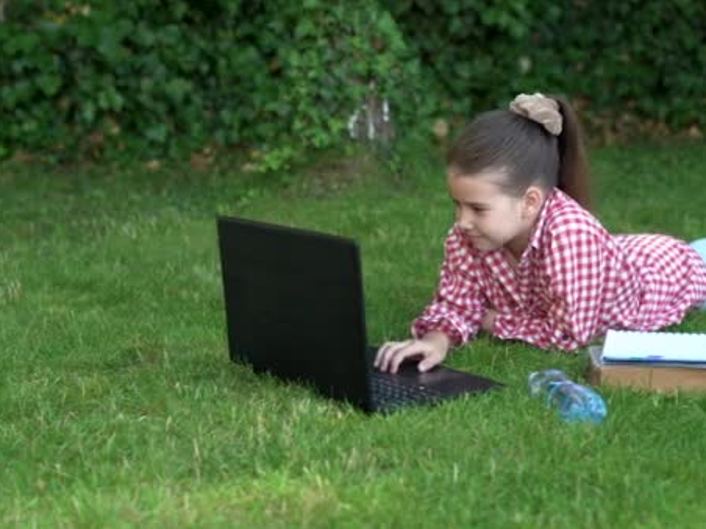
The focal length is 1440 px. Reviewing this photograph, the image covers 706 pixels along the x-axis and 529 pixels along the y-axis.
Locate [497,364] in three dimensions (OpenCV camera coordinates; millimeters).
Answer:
(491, 340, 4894)

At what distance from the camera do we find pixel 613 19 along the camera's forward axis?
10.5 metres

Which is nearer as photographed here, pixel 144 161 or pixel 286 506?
pixel 286 506

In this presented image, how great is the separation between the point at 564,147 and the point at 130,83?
16.5ft

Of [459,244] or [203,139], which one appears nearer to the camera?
[459,244]

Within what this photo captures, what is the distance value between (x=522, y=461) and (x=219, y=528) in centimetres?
85

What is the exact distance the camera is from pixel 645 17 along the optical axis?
1034 cm

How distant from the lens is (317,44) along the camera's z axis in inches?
327

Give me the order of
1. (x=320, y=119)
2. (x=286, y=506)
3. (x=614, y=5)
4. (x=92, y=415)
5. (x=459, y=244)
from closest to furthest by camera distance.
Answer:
(x=286, y=506) < (x=92, y=415) < (x=459, y=244) < (x=320, y=119) < (x=614, y=5)

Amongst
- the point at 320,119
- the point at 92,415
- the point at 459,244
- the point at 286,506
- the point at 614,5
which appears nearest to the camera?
the point at 286,506

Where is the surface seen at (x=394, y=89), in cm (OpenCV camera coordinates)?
(25, -104, 858)

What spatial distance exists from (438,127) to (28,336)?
202 inches

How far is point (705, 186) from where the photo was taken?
29.0ft

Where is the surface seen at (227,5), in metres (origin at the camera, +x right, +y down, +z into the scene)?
(-0.82, -1.69, 9.42)

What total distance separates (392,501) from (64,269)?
3372 mm

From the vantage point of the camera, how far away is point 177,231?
294 inches

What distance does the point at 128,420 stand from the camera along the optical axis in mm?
4185

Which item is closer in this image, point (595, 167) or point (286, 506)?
point (286, 506)

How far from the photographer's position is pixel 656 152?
9.97 meters

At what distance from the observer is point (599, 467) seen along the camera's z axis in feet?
12.1

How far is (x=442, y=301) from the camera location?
17.2 feet

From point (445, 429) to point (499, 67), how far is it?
664 cm

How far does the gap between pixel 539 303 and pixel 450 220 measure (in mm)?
2280
